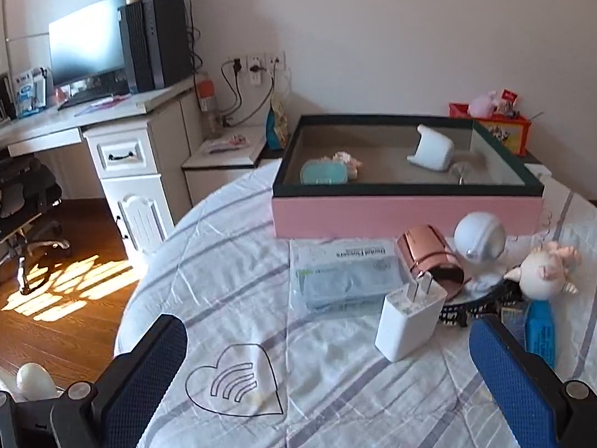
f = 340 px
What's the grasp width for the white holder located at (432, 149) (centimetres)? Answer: Around 4.9cm, I'd say.
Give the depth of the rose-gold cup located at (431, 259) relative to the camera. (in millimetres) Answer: That's 253mm.
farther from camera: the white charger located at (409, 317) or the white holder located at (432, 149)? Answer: The white holder is the more distant one.
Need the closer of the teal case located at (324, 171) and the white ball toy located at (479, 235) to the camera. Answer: It looks like the white ball toy is nearer.
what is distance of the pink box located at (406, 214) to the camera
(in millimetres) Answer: That's 326mm.
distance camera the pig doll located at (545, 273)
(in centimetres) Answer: About 21.1cm from the camera.
